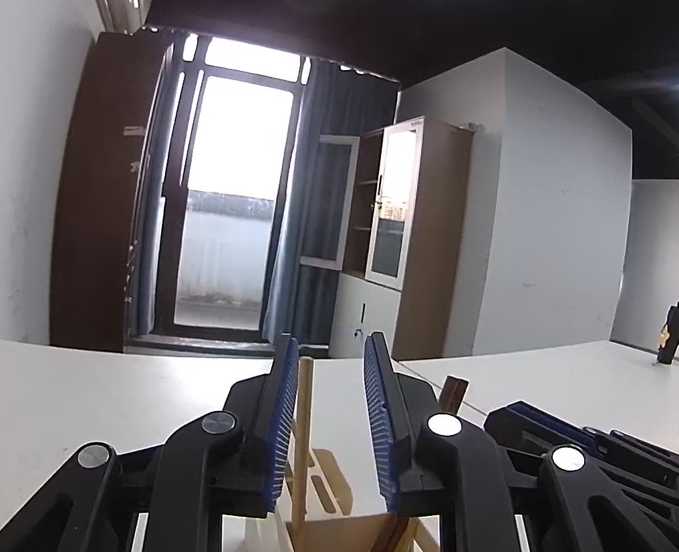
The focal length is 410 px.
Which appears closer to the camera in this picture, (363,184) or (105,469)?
(105,469)

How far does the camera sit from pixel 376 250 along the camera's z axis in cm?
266.2

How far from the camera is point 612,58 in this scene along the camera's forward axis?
227.0cm

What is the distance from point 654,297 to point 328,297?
11.964 feet

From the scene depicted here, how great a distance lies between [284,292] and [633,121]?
3.568 meters

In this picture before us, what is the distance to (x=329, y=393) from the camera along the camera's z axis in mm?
745

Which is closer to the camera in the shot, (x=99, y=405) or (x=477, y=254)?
(x=99, y=405)

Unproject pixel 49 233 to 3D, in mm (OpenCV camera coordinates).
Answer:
(-1437, -186, 1665)

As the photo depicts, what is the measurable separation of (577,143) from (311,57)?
214.4cm

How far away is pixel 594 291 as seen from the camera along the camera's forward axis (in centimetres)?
273.5

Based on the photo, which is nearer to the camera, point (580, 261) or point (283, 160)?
point (580, 261)

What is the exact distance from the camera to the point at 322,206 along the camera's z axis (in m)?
3.158

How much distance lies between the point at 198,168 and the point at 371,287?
5.344 ft

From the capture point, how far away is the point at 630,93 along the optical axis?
221.4 cm

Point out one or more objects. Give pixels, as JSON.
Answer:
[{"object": "pale wooden chopstick", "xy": [303, 442]}]

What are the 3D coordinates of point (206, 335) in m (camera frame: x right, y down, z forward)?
(-1.070, 0.492, 3.178)

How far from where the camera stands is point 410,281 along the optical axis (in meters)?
2.379

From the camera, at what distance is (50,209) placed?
162.4 cm
